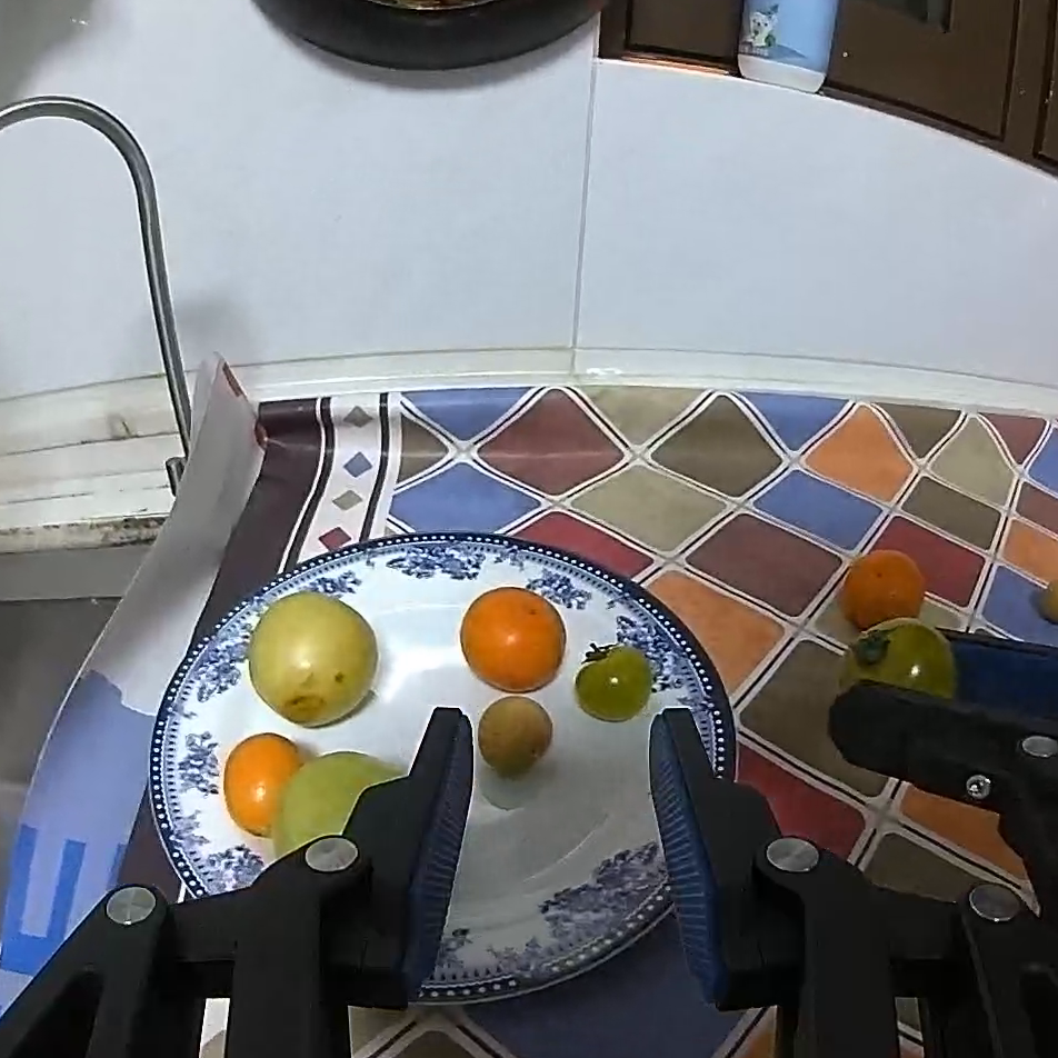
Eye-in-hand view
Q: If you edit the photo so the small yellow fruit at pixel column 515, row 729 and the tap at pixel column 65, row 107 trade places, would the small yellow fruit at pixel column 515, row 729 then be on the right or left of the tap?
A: Left.
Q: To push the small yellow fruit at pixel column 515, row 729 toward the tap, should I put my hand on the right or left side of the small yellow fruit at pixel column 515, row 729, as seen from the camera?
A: Right.
